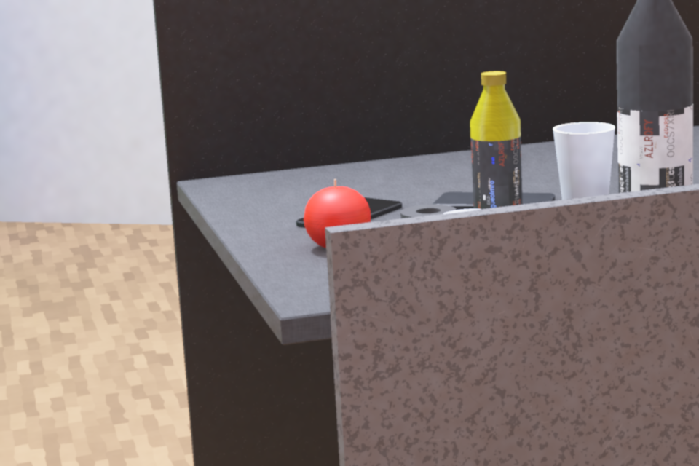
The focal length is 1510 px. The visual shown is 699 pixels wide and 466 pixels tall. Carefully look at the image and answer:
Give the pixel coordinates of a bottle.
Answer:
(496, 147)

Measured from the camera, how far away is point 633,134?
69.93 inches

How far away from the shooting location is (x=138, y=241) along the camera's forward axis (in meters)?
4.98

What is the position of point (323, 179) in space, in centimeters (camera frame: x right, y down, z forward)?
(-3.8, -7.9, 224.3)

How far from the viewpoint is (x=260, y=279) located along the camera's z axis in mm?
1724

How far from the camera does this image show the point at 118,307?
13.912 ft

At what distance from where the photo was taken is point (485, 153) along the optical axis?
184.9 cm

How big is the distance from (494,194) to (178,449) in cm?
151.7

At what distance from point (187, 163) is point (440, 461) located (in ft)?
3.49

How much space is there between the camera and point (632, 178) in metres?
1.79

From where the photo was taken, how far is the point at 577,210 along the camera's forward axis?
130.0 centimetres

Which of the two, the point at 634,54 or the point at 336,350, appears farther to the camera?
the point at 634,54

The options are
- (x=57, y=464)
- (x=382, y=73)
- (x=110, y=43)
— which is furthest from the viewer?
(x=110, y=43)

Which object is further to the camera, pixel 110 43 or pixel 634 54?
pixel 110 43

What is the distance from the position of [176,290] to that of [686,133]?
276.2 centimetres

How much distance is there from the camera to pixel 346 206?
70.85 inches

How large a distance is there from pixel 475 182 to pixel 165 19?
61.3 centimetres

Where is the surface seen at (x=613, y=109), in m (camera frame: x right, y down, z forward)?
(0.427, -0.200, 2.443)
